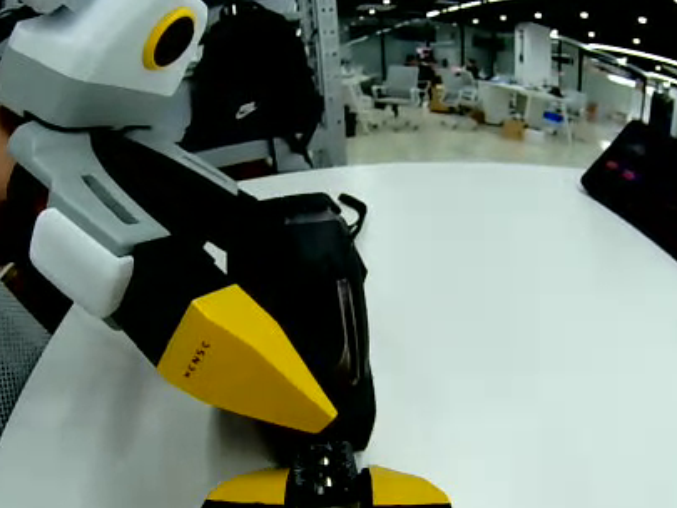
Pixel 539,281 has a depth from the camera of 0.22 meters.
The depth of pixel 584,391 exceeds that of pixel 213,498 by 0.07 meters.
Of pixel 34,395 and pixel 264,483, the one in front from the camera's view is pixel 264,483.
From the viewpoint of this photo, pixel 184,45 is 0.10 meters away.
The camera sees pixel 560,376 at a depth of 0.15 meters.
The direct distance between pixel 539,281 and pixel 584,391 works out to 0.10 meters.
